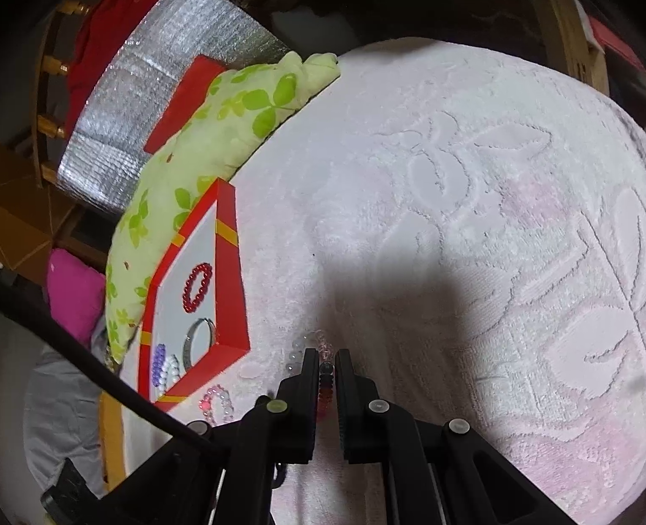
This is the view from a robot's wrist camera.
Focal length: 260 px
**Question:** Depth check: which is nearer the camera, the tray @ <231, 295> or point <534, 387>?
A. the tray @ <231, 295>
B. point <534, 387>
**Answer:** B

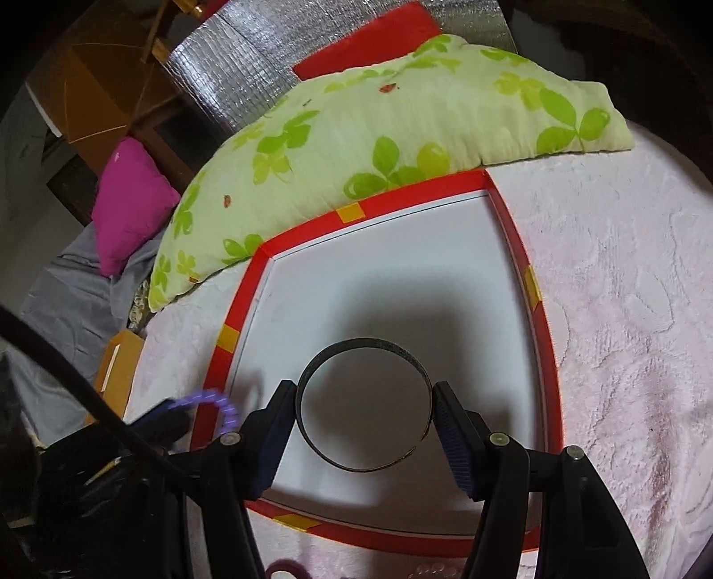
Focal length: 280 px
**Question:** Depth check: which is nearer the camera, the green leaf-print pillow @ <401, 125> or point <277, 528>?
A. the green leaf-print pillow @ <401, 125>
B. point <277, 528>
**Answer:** B

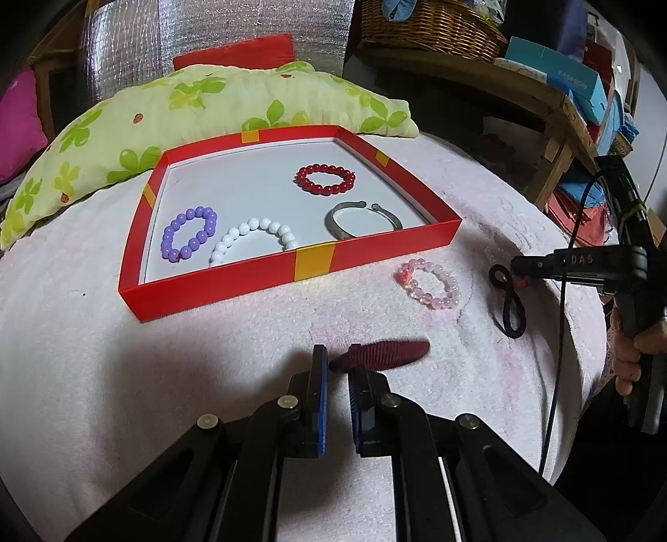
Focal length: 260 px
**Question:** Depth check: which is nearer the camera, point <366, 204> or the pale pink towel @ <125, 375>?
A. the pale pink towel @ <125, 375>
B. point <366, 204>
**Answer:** A

